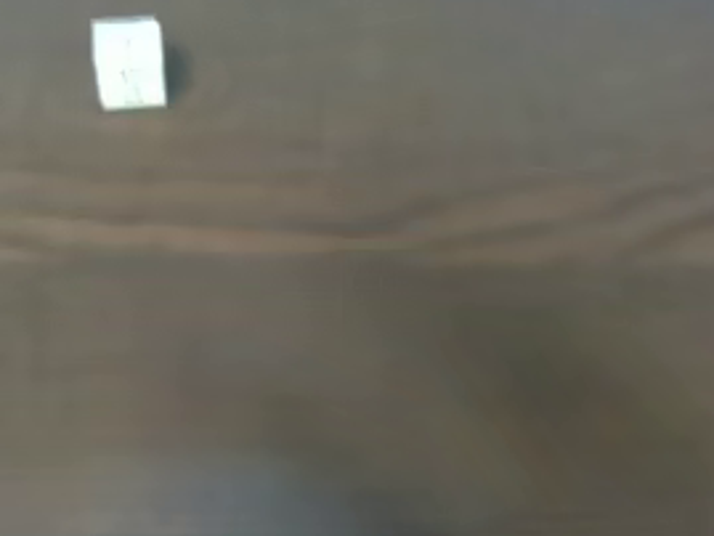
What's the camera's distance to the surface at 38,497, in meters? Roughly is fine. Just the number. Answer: 0.28
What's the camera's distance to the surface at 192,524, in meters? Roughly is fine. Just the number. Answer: 0.28
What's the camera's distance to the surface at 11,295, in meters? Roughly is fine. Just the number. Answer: 0.33
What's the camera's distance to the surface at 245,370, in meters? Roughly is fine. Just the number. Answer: 0.32
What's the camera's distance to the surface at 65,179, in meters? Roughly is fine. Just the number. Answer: 0.37
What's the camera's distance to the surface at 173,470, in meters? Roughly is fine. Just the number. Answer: 0.29
